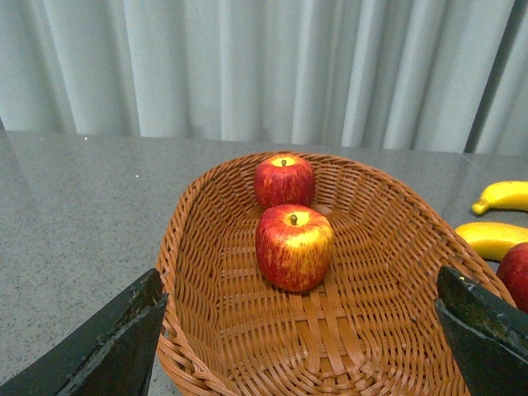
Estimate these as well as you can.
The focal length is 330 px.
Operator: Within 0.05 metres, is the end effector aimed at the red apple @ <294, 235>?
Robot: No
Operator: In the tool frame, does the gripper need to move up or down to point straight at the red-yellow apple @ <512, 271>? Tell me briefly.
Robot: Shift down.
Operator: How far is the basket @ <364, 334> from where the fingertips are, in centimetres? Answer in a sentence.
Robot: The distance from the fingertips to the basket @ <364, 334> is 18.3 centimetres.
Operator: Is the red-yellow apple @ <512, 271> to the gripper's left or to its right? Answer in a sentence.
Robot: Relative to the gripper, the red-yellow apple @ <512, 271> is on the right.
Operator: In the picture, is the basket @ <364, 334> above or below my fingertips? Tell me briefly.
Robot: The basket @ <364, 334> appears below the fingertips in the picture.
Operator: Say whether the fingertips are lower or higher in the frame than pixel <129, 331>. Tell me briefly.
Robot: In the frame, the fingertips appear higher than pixel <129, 331>.
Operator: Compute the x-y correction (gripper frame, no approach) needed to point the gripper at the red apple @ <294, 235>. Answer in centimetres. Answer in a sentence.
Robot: Move the gripper 1.6 centimetres to the right and 8.6 centimetres down.
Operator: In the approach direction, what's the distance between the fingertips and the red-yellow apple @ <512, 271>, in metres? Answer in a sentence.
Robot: Along where the gripper points, the separation between its tips and the red-yellow apple @ <512, 271> is 0.129 metres.
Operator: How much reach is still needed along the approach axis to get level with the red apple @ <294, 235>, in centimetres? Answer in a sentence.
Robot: Only counting the approach direction, the red apple @ <294, 235> is forward of the fingertip plane by 14.0 centimetres.
